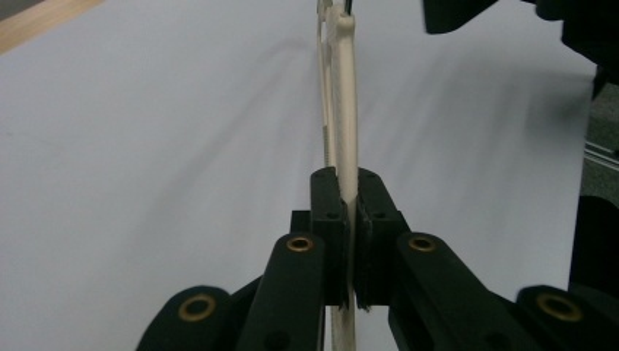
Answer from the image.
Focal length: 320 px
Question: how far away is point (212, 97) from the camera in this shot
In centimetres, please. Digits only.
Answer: 27.7

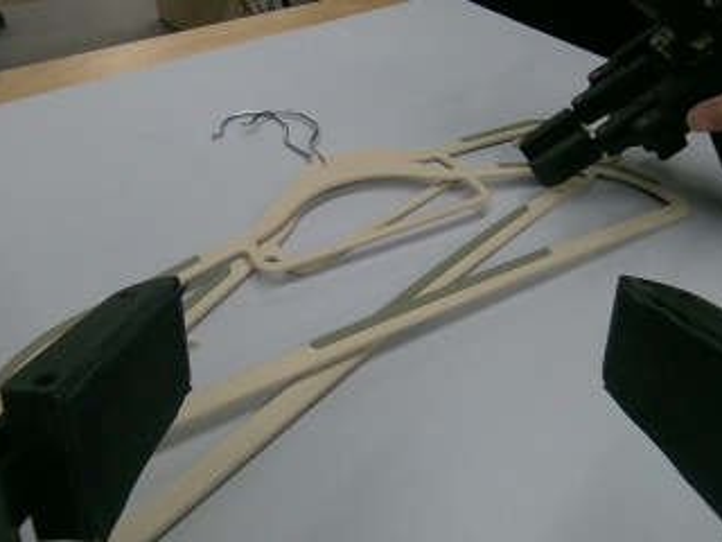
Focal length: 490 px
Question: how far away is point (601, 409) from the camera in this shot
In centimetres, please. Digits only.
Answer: 22.2

